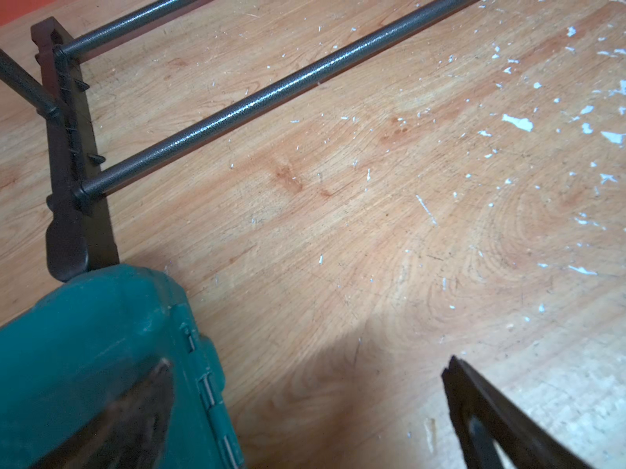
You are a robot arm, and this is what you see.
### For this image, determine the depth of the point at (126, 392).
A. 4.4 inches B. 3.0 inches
B

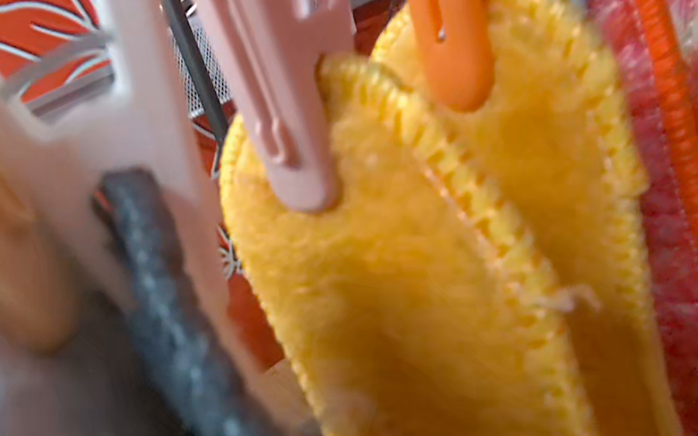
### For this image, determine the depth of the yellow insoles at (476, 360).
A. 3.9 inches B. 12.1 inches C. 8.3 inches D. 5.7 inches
A

